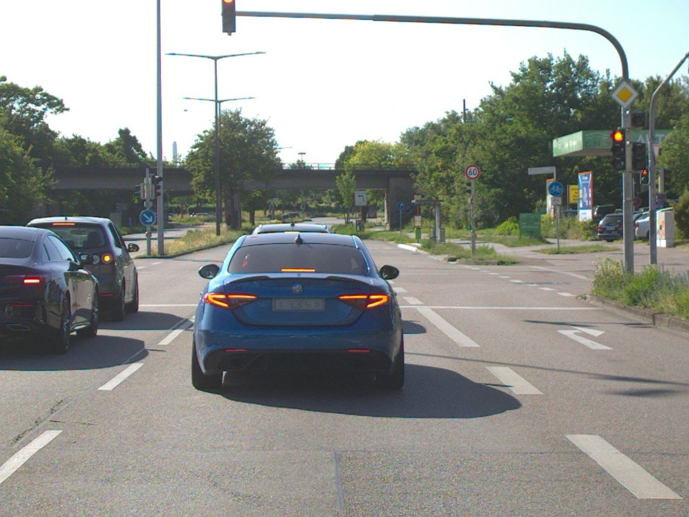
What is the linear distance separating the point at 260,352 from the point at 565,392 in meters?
2.95

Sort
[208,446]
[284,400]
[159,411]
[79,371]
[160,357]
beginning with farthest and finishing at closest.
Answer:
[160,357] > [79,371] > [284,400] > [159,411] > [208,446]

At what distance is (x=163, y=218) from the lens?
7108 cm

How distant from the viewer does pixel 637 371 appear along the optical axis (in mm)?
18813

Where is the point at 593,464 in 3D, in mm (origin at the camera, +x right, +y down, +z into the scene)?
(1586, 1305, 11369)

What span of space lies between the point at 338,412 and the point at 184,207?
57.2 meters

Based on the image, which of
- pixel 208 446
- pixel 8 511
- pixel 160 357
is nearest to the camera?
pixel 8 511

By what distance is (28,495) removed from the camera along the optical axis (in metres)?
10.0

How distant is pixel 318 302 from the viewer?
1528cm

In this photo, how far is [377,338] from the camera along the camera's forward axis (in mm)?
15264

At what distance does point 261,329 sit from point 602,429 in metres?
3.24

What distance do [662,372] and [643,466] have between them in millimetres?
7457

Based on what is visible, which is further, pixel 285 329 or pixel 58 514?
pixel 285 329

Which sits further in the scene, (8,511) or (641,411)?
(641,411)

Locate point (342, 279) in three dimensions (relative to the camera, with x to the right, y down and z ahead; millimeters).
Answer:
(-21, 177, 15343)

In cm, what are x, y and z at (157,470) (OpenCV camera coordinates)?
(-115, 129, 1094)

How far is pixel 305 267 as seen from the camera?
1576 cm

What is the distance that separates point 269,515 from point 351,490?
94cm

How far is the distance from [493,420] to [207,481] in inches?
155

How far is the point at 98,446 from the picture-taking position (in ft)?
39.7

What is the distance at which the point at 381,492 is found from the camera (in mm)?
10078

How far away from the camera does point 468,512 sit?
9.46 m

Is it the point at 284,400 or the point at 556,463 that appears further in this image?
the point at 284,400
